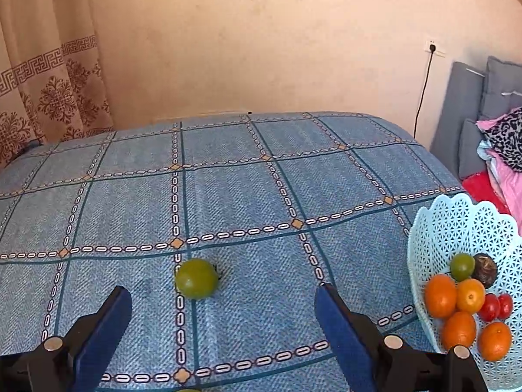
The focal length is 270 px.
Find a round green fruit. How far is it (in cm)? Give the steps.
Position in the image: (195, 278)
Edge pixels: (175, 278), (218, 278)
Apparent span = 218 − 175 = 43 px
Actual span ≈ 3.5 cm
Depth = focal length × actual span / apparent span = 270 × 3.5 / 43 = 22.0 cm
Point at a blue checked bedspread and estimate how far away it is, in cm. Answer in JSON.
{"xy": [291, 202], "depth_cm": 29.8}
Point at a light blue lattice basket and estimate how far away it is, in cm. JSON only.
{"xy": [448, 235], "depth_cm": 21.8}
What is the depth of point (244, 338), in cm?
19.6
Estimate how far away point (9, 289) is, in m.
0.214
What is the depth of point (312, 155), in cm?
37.0
